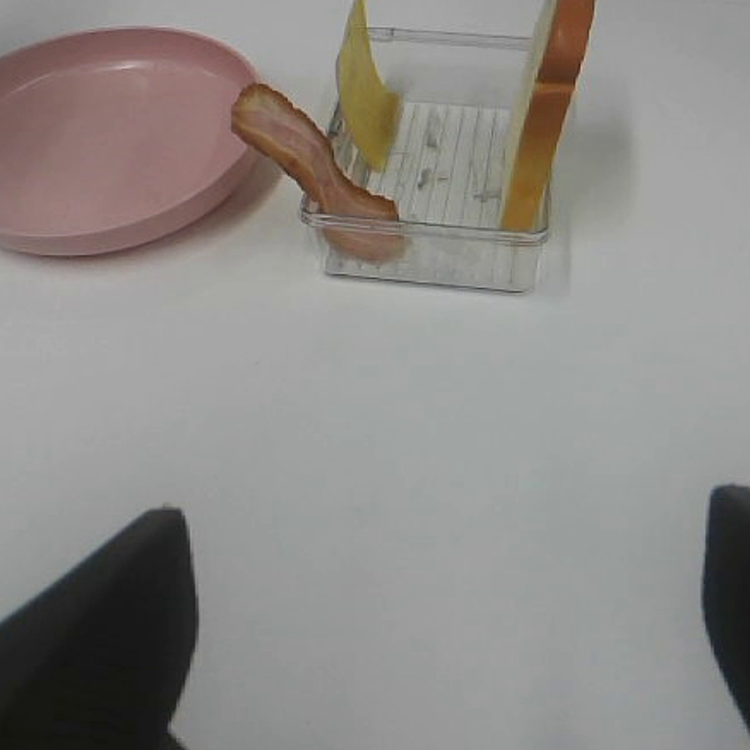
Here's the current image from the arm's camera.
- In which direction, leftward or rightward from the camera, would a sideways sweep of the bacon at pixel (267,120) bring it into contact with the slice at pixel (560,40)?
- Rightward
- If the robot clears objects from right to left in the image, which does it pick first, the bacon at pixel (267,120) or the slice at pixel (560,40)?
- The slice
